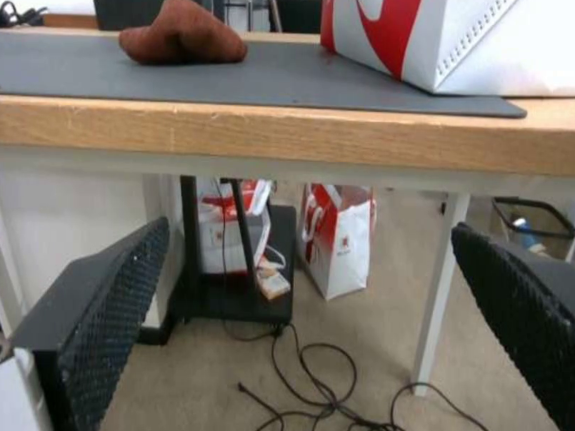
Compute the depth of the spot at pixel [269, 414] in camera coordinates. Say it as you would aloud.
ninety-seven centimetres
The spot at pixel [76, 208] — depth? Say it as you would aloud.
one hundred centimetres
is the spot at pixel [14, 188] behind the spot at pixel [521, 63] depth-wise
yep
What's farther from the viewpoint: the spot at pixel [301, 340] or the spot at pixel [383, 254]?
the spot at pixel [383, 254]
